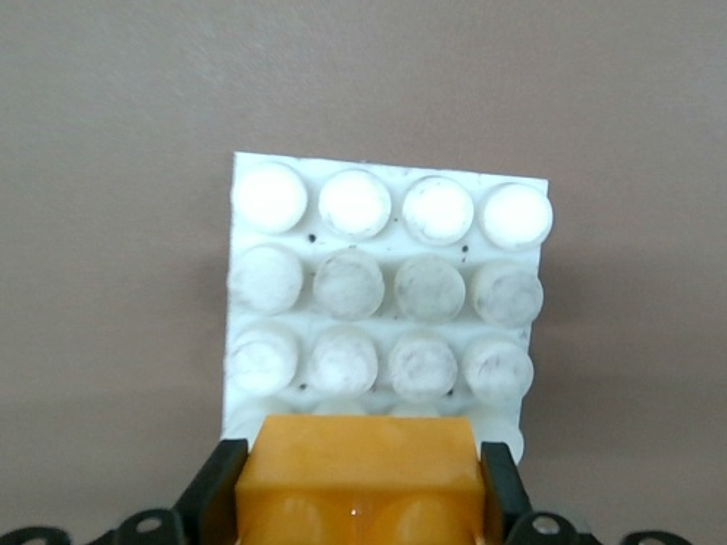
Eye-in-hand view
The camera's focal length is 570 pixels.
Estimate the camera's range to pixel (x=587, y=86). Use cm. 22.9
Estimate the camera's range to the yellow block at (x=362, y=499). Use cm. 14.4
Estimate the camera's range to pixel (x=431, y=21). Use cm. 22.2
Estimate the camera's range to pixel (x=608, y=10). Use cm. 22.3
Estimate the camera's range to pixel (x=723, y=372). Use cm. 25.8
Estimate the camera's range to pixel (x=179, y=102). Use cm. 22.5
